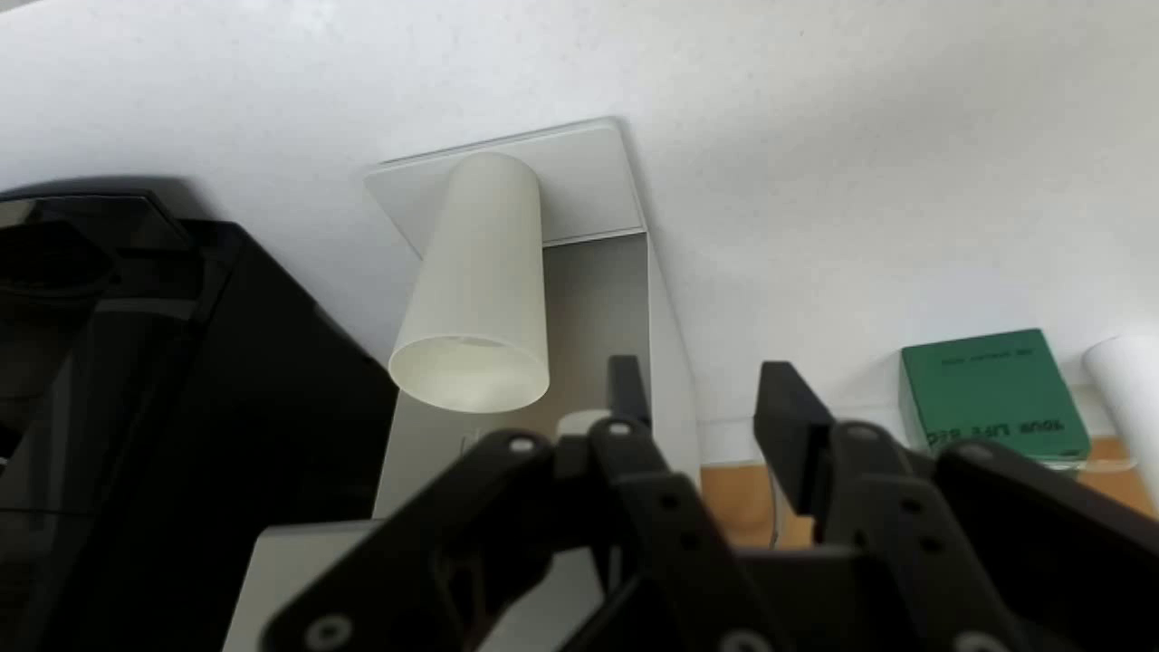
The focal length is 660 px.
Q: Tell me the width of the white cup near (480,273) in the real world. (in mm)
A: 74 mm.
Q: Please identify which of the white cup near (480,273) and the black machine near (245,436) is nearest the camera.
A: The white cup.
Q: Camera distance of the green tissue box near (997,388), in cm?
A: 57.0 cm.
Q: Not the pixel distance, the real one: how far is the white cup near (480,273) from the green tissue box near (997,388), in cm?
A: 46.8 cm.
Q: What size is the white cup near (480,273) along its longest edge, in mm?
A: 163 mm.
